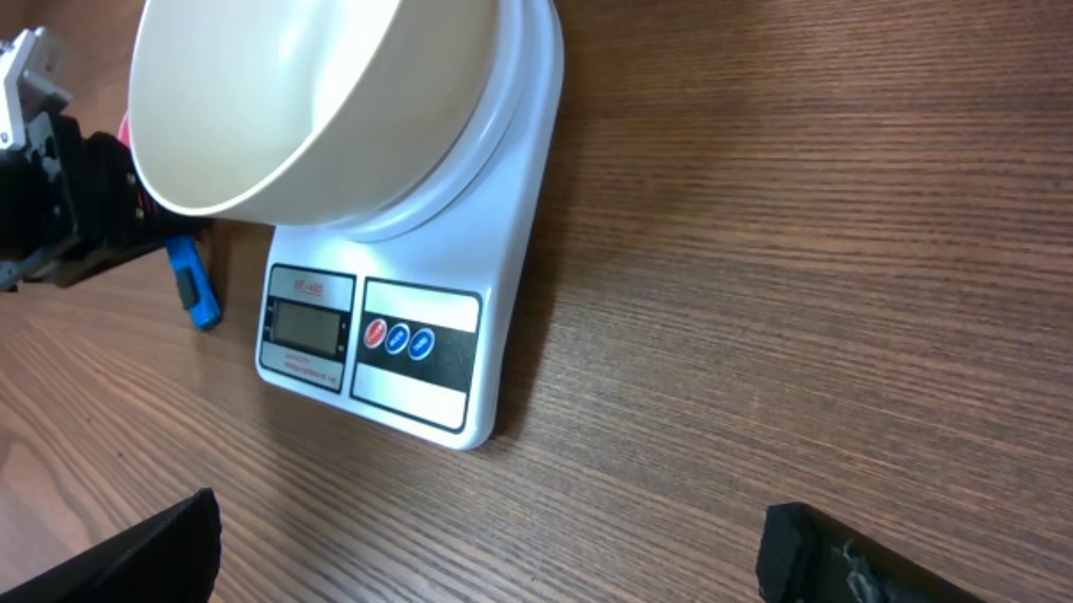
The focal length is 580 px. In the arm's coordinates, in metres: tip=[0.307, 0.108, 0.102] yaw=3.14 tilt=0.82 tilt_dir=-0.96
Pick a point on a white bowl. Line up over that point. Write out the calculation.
White bowl: pixel (302, 100)
Spot straight below the gripper: (682, 485)
Offset right in the picture ≈ -0.158 m
Offset up in the picture ≈ 0.173 m
Picture right, in the arm's axes = (cos(yaw), sin(yaw)) = (cos(3.14), sin(3.14)) = (-1.000, 0.002)
Picture up, in the arm's axes = (-sin(yaw), cos(yaw)) = (-0.002, -1.000)
Move = offset right × picture right + offset up × picture up = -0.158 × (-1.000, 0.002) + 0.173 × (-0.002, -1.000) = (0.158, -0.173) m
New position = tip + move = (0.307, 0.108) + (0.158, -0.173) = (0.465, -0.065) m
Distance to move = √(0.158² + (-0.173)²) = 0.234 m
Lined up to begin with (within 0.02 m)? 0.234 ≥ 0.02, so no
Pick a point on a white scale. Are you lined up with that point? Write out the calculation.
White scale: pixel (392, 282)
Spot straight below the gripper: (682, 485)
Offset right in the picture ≈ -0.112 m
Offset up in the picture ≈ 0.080 m
Picture right, in the arm's axes = (cos(yaw), sin(yaw)) = (cos(3.14), sin(3.14)) = (-1.000, 0.002)
Picture up, in the arm's axes = (-sin(yaw), cos(yaw)) = (-0.002, -1.000)
Move = offset right × picture right + offset up × picture up = -0.112 × (-1.000, 0.002) + 0.080 × (-0.002, -1.000) = (0.112, -0.080) m
New position = tip + move = (0.307, 0.108) + (0.112, -0.080) = (0.419, 0.028) m
Distance to move = √(0.112² + (-0.080)²) = 0.138 m
Lined up (within 0.02 m)? 0.138 ≥ 0.02, so no
